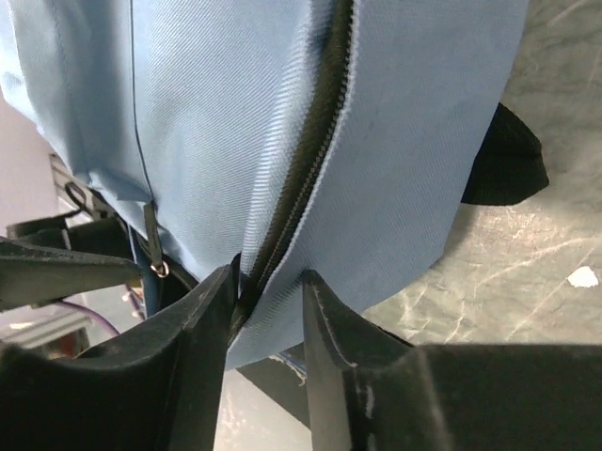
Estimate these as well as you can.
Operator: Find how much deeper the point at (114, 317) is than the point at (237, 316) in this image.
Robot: That's about 51.7 cm.
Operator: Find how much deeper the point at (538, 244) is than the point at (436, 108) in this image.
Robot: That's about 5.1 cm.
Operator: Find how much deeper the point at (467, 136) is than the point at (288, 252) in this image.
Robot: That's about 2.7 cm.
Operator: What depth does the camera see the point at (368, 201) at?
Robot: Estimated at 13.8 cm.
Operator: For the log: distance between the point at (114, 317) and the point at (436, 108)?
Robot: Close to 65.9 cm.
